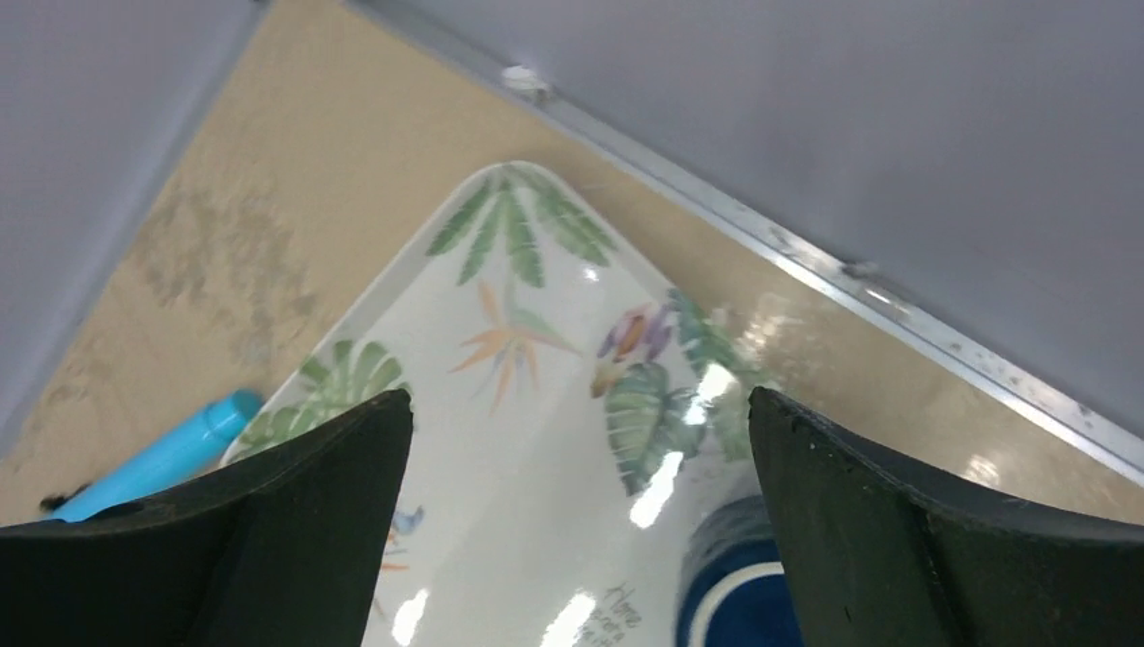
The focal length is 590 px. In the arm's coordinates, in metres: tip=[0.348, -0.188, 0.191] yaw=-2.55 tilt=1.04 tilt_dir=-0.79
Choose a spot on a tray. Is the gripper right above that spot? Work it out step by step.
Tray: at (525, 349)
Spot straight below the gripper: (678, 440)
Error right in the image ≈ -0.084 m
Error up in the image ≈ 0.051 m
Image right, in the arm's axes = (cos(yaw), sin(yaw)) = (cos(-2.55), sin(-2.55)) = (-0.830, -0.558)
Image up, in the arm's axes = (-sin(yaw), cos(yaw)) = (0.558, -0.830)
Move = error right · image right + error up · image up = -0.084 · (-0.830, -0.558) + 0.051 · (0.558, -0.830) = (0.098, 0.005) m
Target = tip + move = (0.348, -0.188) + (0.098, 0.005) = (0.446, -0.183) m
Length of the move = √(0.098² + 0.005²) = 0.098 m
Lined up (within 0.02 m)? 0.098 ≥ 0.02, so no
